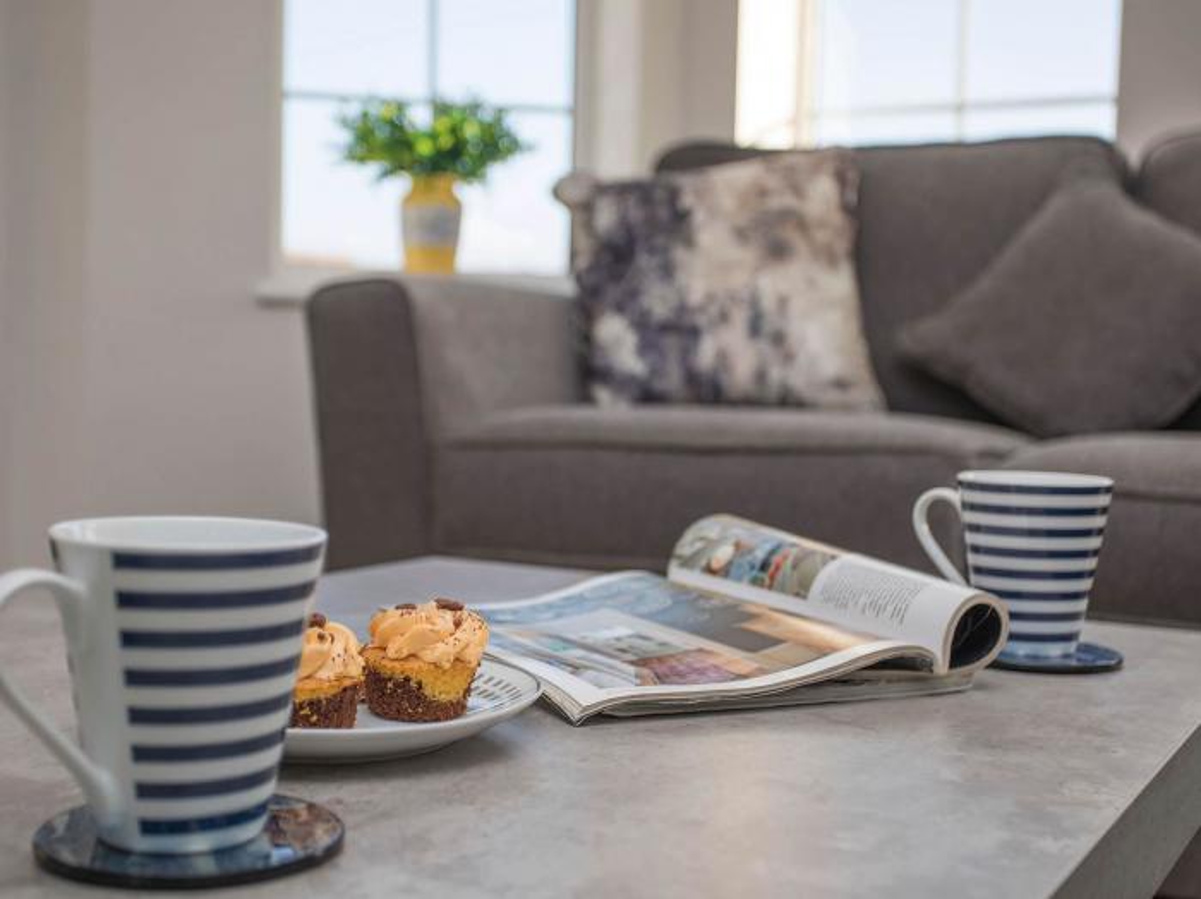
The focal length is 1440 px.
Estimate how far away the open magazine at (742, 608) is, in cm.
86.0
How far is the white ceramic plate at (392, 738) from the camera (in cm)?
61.2
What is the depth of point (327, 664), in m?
0.623
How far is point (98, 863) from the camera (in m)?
0.464
